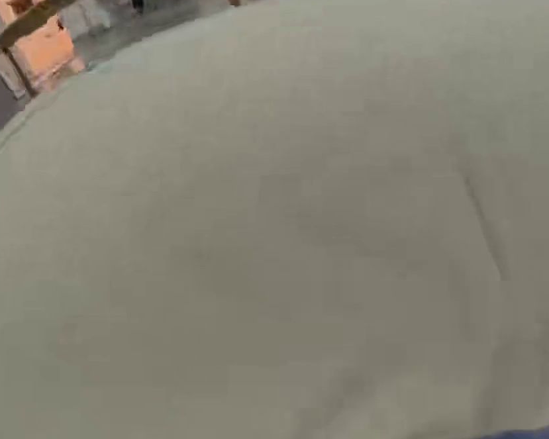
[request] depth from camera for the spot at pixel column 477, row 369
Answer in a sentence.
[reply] The camera sees the spot at pixel column 477, row 369 at a depth of 10.7 cm.
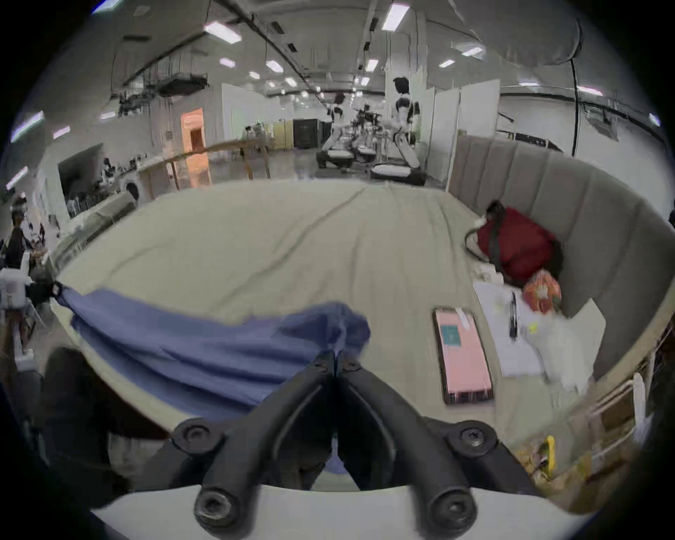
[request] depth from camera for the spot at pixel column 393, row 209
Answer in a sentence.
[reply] The camera sees the spot at pixel column 393, row 209 at a depth of 65.7 cm.
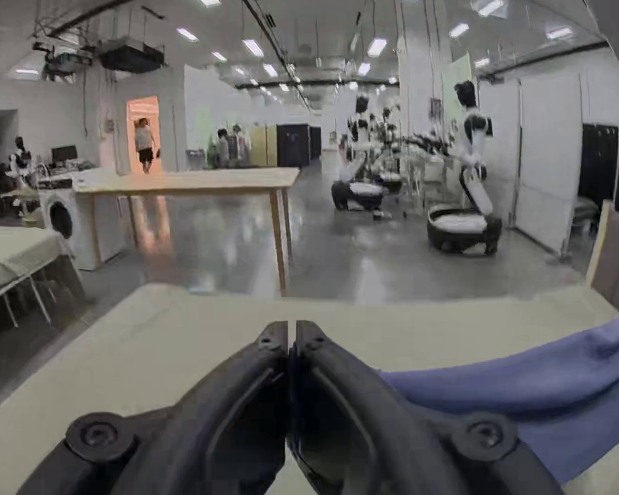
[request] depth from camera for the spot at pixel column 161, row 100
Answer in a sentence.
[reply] The camera sees the spot at pixel column 161, row 100 at a depth of 553.2 cm.
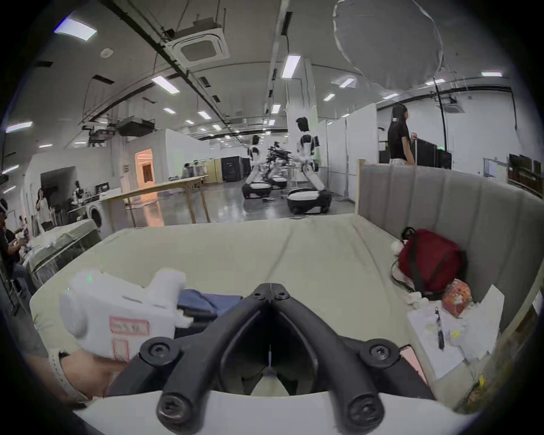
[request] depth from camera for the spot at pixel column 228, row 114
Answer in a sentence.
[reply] The camera sees the spot at pixel column 228, row 114 at a depth of 786.9 cm.
